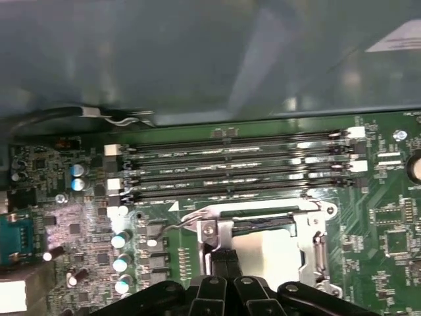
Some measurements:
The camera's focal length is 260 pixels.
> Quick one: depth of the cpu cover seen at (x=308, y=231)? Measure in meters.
roughly 0.167 metres
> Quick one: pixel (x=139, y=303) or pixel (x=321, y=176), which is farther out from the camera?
pixel (x=321, y=176)
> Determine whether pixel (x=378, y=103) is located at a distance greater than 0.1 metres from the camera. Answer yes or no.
yes
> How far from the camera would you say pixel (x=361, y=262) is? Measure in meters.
roughly 0.174 metres
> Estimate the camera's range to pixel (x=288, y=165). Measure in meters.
roughly 0.172 metres
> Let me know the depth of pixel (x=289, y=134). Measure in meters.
roughly 0.172 metres
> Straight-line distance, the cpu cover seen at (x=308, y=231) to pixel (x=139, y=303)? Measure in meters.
roughly 0.117 metres
